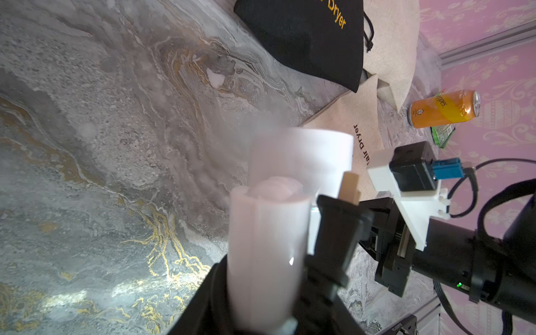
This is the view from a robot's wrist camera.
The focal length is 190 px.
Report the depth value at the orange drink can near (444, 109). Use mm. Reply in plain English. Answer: The distance from the camera to the orange drink can near (444, 109) is 417 mm.
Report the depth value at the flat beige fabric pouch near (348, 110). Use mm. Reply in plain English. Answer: The distance from the camera to the flat beige fabric pouch near (348, 110) is 346 mm.
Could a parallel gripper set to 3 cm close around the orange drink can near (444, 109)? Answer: No
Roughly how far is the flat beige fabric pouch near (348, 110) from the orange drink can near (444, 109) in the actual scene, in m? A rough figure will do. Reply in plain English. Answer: The actual distance between the flat beige fabric pouch near (348, 110) and the orange drink can near (444, 109) is close to 0.26 m.
